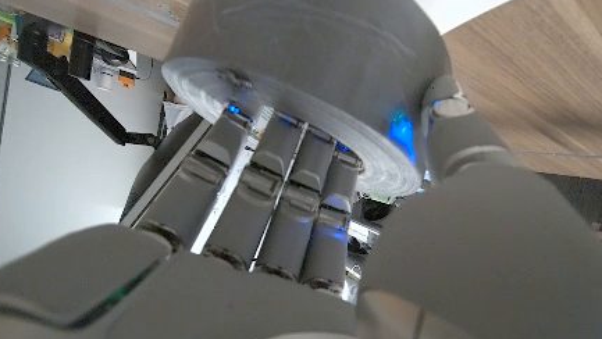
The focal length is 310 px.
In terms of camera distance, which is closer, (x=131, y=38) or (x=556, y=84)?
(x=556, y=84)

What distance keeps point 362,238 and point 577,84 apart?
226.0 centimetres

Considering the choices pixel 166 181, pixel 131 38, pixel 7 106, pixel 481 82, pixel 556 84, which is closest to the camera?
pixel 556 84

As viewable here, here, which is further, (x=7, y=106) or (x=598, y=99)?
(x=7, y=106)

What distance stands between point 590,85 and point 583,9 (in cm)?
12.0

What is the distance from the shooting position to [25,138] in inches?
79.28

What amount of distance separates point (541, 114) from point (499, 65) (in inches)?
5.48

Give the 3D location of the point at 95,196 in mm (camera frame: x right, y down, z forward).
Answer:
(-1360, 181, 2192)

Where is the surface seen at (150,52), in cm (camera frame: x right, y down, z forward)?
(-26.3, -19.0, 60.0)

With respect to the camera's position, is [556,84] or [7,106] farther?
[7,106]

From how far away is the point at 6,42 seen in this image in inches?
47.39

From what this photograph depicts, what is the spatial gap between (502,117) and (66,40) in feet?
4.363

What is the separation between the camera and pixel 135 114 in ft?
7.605

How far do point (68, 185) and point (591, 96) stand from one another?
2552mm

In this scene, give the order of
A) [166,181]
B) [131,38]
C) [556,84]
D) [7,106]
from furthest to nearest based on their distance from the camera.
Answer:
[7,106], [166,181], [131,38], [556,84]

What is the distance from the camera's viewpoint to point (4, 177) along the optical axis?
6.474 feet

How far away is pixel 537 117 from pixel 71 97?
3.289 ft

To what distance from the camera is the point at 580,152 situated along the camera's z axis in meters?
0.459

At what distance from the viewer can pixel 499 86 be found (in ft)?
1.052

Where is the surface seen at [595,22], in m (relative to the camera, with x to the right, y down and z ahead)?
(0.191, -0.087, 0.192)

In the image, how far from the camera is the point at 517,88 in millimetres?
311

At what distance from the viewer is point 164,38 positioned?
0.495 m

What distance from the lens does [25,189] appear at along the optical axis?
6.638 ft
